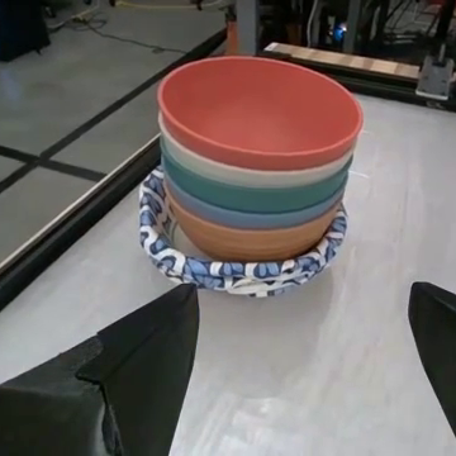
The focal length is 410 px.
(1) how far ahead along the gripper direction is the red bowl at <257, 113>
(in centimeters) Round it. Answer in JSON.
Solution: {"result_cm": 28}
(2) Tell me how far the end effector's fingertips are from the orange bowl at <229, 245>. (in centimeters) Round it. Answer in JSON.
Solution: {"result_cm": 21}
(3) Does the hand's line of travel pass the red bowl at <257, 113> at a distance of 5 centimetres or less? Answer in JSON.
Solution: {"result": true}
